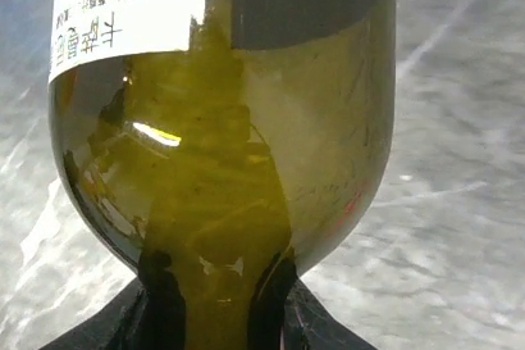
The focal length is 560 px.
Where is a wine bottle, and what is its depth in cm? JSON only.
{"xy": [222, 39], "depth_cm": 9.0}
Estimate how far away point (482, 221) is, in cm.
33.4
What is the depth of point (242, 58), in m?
0.09
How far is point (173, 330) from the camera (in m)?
0.11
